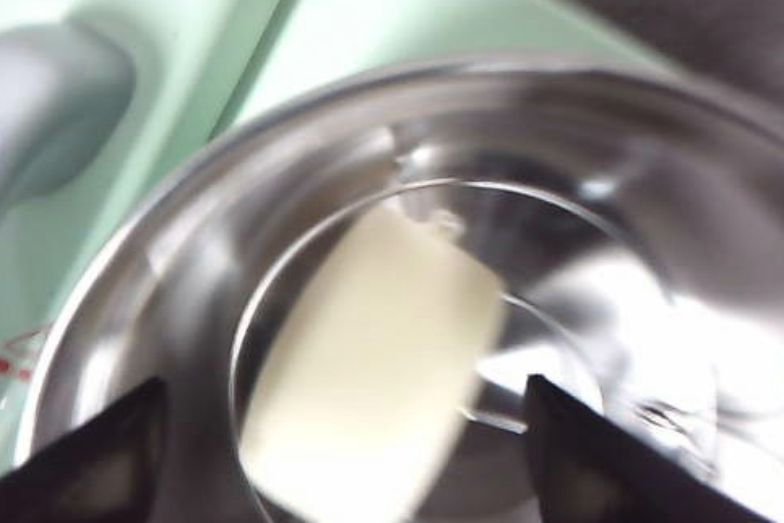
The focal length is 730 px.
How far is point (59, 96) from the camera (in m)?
0.14
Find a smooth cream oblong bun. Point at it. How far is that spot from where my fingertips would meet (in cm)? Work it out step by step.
Where the fingertips would meet: pixel (350, 400), depth ≈ 12.3 cm
Smooth cream oblong bun: pixel (372, 376), depth ≈ 13.0 cm
Forward = object depth - fingertip depth = 13.0 - 12.3 = 0.7 cm
Right of the fingertips ≈ 0.4 cm
Down from the fingertips ≈ -0.3 cm
Distance = √(forward² + right² + down²) = √(0.7² + 0.4² + (-0.3)²) = 0.9 cm
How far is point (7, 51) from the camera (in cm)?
13.7
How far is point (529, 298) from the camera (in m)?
0.16
